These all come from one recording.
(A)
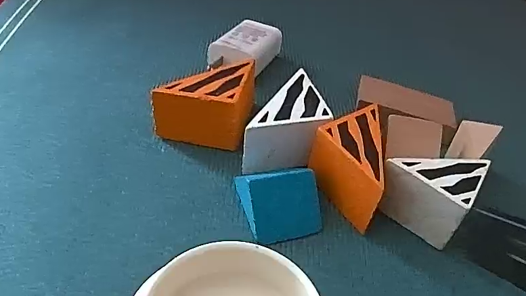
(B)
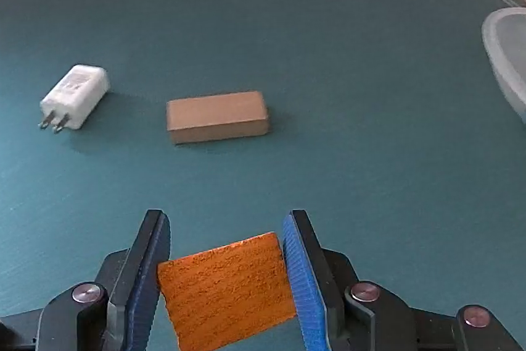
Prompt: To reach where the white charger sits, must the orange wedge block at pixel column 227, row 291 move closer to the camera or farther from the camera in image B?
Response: Farther

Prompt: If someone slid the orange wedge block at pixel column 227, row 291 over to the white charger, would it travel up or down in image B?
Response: Up

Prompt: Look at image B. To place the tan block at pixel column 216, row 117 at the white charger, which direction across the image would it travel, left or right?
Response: Left

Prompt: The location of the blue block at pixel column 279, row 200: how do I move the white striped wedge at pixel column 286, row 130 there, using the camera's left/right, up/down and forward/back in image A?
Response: Left: 0.2 in, down: 1.2 in and back: 0.3 in

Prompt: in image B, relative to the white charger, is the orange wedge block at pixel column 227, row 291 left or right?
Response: Right

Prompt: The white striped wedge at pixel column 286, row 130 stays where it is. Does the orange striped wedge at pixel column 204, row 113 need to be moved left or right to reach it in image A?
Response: Right

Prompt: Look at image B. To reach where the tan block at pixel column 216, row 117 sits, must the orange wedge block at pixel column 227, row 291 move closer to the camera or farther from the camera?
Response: Farther

